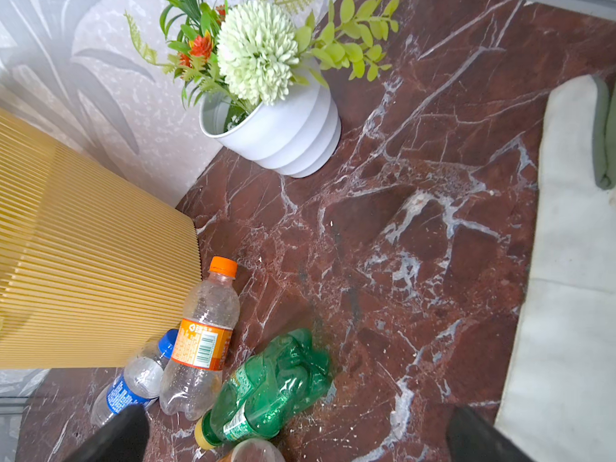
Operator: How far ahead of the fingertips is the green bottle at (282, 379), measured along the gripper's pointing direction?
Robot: Still 10.6 cm.
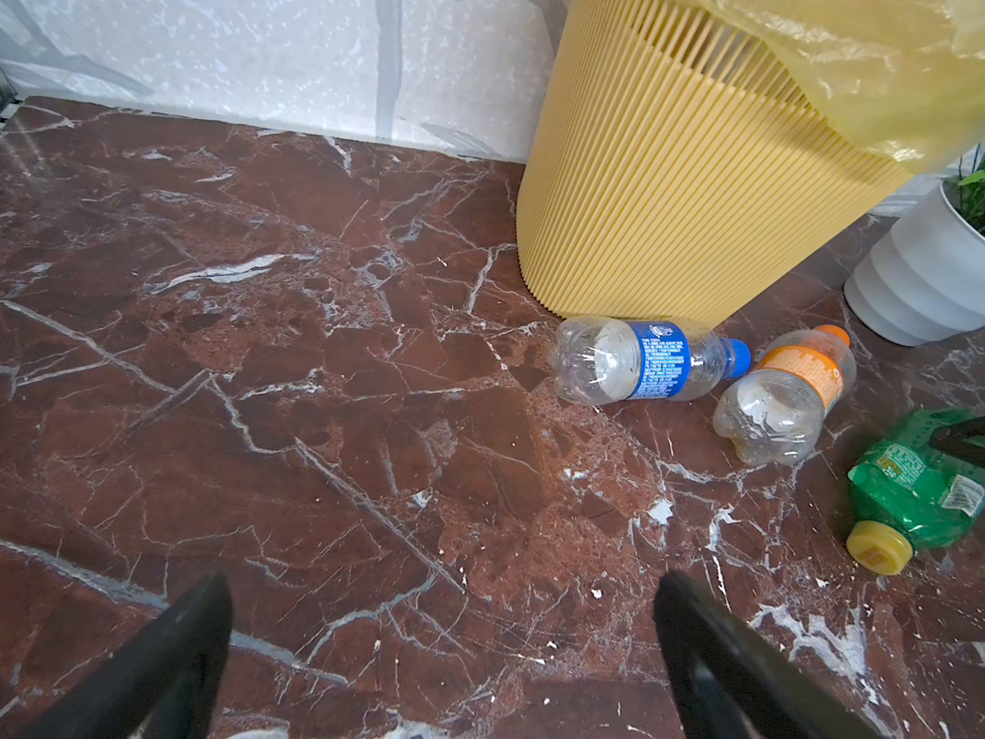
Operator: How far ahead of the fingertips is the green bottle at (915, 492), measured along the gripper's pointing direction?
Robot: Still 16.7 cm.
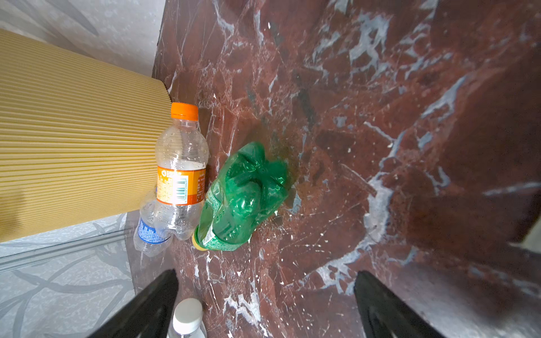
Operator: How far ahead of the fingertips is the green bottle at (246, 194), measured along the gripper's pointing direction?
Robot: Still 4.9 cm.
